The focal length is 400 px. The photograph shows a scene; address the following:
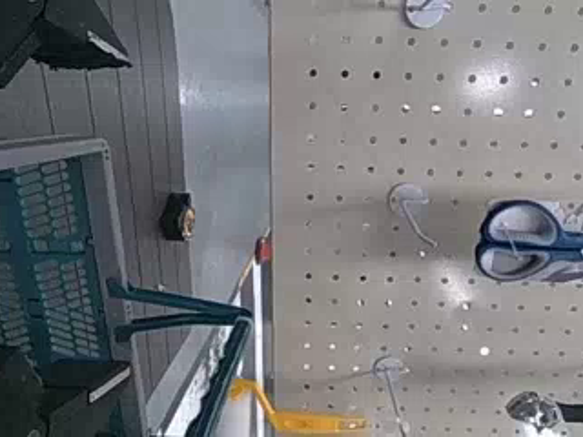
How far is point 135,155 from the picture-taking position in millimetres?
698

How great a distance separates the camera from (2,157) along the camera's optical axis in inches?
8.72

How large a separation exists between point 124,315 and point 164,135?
53.0cm

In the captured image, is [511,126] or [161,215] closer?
[511,126]

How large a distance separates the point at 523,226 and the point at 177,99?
754 mm

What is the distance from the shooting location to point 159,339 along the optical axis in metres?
0.804

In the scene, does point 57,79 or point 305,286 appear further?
point 57,79

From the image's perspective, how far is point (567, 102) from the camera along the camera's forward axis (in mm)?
343

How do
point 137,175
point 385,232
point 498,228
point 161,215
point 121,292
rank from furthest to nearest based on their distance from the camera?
1. point 161,215
2. point 137,175
3. point 385,232
4. point 121,292
5. point 498,228

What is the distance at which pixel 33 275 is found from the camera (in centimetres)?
35.3

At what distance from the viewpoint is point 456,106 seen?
0.355 metres

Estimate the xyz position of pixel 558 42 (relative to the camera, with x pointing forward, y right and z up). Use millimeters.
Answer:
(330, 235, 155)

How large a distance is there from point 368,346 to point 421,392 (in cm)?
9.0

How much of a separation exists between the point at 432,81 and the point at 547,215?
6.06 inches

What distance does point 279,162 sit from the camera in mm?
388

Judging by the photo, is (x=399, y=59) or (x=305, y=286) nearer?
(x=399, y=59)

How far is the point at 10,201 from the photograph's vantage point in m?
0.336

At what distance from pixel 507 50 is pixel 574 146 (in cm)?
11.3

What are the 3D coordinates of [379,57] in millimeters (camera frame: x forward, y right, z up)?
(350, 79, 145)

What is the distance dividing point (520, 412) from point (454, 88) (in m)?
0.304

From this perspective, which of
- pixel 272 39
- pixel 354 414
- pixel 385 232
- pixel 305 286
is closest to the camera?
pixel 272 39

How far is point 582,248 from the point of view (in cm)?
29.7

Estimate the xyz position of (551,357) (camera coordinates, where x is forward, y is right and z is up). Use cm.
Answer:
(42.3, 29.5, -15.9)
